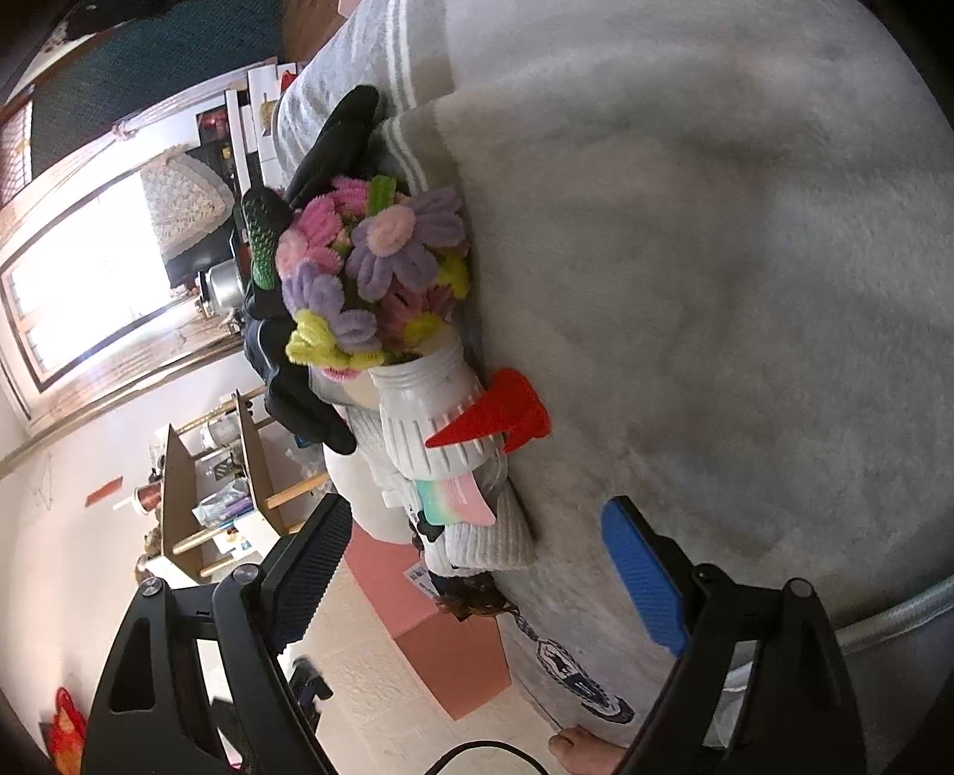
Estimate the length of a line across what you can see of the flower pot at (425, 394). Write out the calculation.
Real span ≈ 4.8 cm
Edges: (384, 434), (482, 388)
Span in the image = √((482 − 384)² + (434 − 388)²) = 108 px
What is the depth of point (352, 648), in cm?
62.8
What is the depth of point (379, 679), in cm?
57.2
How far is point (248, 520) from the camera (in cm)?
69.7
